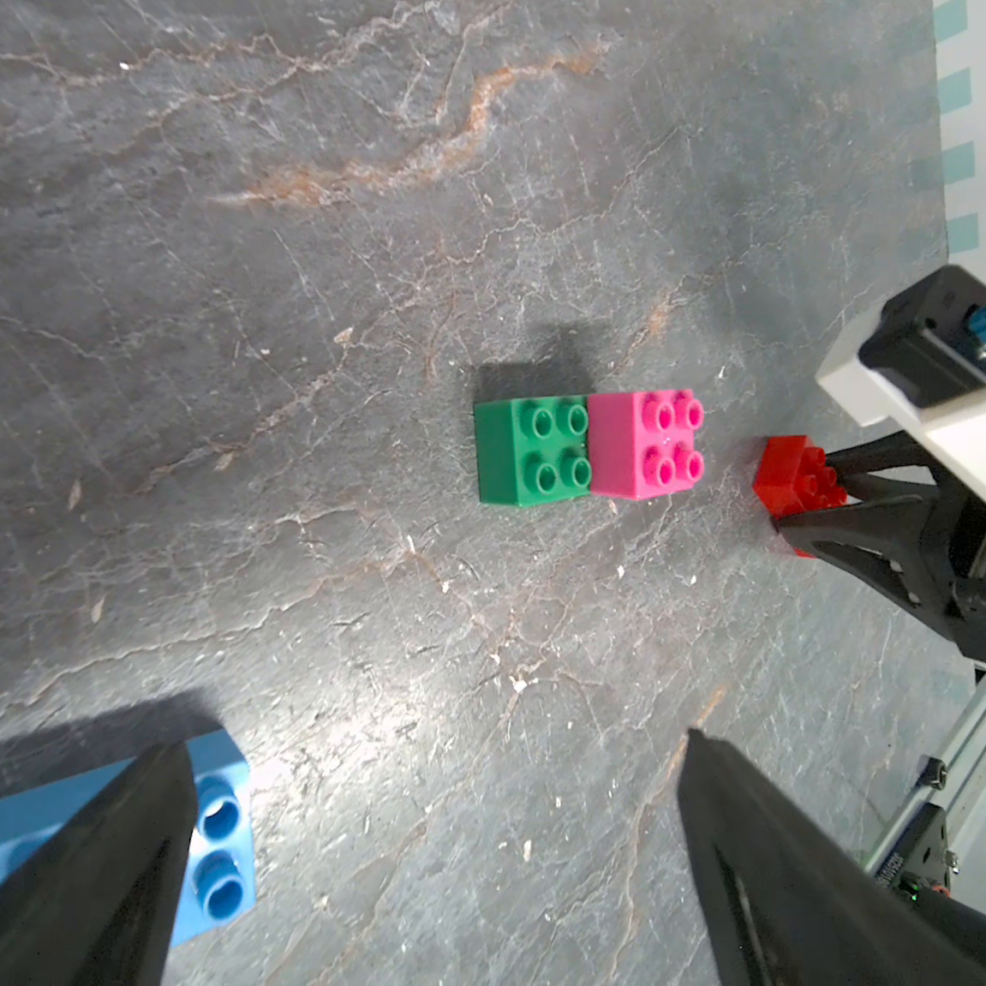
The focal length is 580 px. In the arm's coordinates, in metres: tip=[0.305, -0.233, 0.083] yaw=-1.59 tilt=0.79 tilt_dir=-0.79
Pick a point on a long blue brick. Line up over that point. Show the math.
Long blue brick: at (219, 827)
Going straight down, the gripper lands at: (275, 678)
Gap right in the picture ≈ -0.020 m
Gap up in the picture ≈ -0.021 m
Picture right, in the arm's axes = (cos(yaw), sin(yaw)) = (cos(-1.59), sin(-1.59)) = (-0.019, -1.000)
Picture up, in the arm's axes = (-sin(yaw), cos(yaw)) = (1.000, -0.019)
Move = gap right · picture right + gap up · picture up = -0.020 · (-0.019, -1.000) + (-0.021) · (1.000, -0.019) = (-0.021, 0.020) m
Goal = tip + move = (0.305, -0.233) + (-0.021, 0.020) = (0.284, -0.213) m
Length of the move = √((-0.021)² + 0.020²) = 0.029 m
Lined up to begin with (within 0.02 m)? 0.029 ≥ 0.02, so no
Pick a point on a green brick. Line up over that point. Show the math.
Green brick: at (530, 452)
Going straight down, the gripper lands at: (275, 678)
Gap right in the picture ≈ 0.073 m
Gap up in the picture ≈ 0.057 m
Picture right, in the arm's axes = (cos(yaw), sin(yaw)) = (cos(-1.59), sin(-1.59)) = (-0.019, -1.000)
Picture up, in the arm's axes = (-sin(yaw), cos(yaw)) = (1.000, -0.019)
Move = gap right · picture right + gap up · picture up = 0.073 · (-0.019, -1.000) + 0.057 · (1.000, -0.019) = (0.056, -0.074) m
Goal = tip + move = (0.305, -0.233) + (0.056, -0.074) = (0.361, -0.307) m
Length of the move = √(0.056² + (-0.074)²) = 0.093 m
Lined up to begin with (within 0.02 m)? 0.093 ≥ 0.02, so no
